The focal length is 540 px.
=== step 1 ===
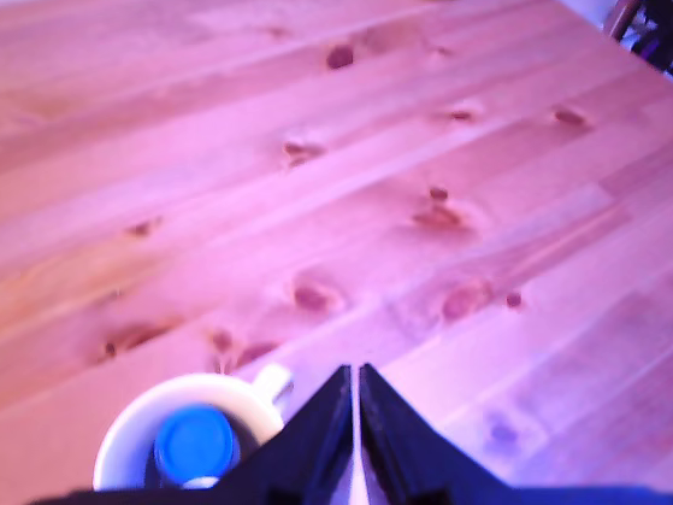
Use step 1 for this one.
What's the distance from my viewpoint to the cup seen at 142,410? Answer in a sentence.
Looking through the camera, the cup seen at 142,410 is about 0.25 meters away.
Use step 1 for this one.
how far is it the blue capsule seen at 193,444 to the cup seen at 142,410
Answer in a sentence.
The distance from the blue capsule seen at 193,444 to the cup seen at 142,410 is 0.03 meters.
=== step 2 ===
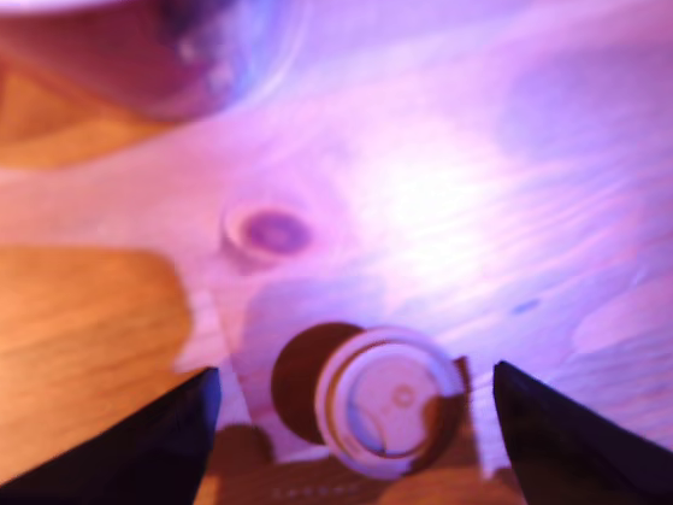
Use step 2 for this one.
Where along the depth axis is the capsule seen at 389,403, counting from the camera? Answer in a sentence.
The capsule seen at 389,403 appears at a camera distance of 0.11 meters.
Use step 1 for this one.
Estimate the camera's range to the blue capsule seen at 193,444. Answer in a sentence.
The depth of the blue capsule seen at 193,444 is 0.26 meters.
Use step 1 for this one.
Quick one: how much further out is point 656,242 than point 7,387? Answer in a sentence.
How much farther point 656,242 is than point 7,387 from the camera: 0.12 meters.
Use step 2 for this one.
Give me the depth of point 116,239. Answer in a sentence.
Point 116,239 appears at a camera distance of 0.13 meters.
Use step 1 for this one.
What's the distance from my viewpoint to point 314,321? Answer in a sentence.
Point 314,321 appears at a camera distance of 0.38 meters.
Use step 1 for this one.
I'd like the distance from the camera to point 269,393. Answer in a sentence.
Point 269,393 has a depth from the camera of 0.27 meters.
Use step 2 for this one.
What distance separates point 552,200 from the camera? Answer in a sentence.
The range from the camera to point 552,200 is 0.15 meters.
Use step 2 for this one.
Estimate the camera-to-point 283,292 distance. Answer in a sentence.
Relative to the camera, point 283,292 sits at a depth of 0.14 meters.
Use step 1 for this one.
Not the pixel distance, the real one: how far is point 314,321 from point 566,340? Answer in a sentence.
Point 314,321 and point 566,340 are 0.18 meters apart.
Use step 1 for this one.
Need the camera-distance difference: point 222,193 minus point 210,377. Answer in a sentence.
Point 222,193 is more remote from the camera than point 210,377 by 0.18 meters.
